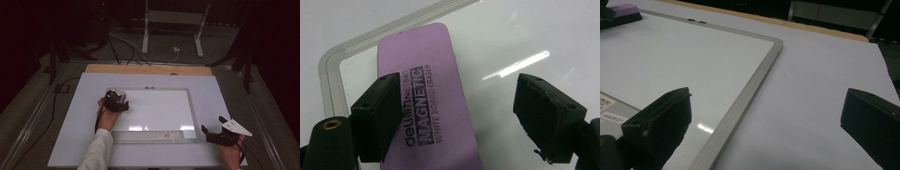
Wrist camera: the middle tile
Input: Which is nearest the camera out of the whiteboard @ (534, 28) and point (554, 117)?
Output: Point (554, 117).
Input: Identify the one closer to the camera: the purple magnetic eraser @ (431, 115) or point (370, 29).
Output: The purple magnetic eraser @ (431, 115).
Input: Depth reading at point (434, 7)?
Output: Around 0.171 m.
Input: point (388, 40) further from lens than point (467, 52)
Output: No.
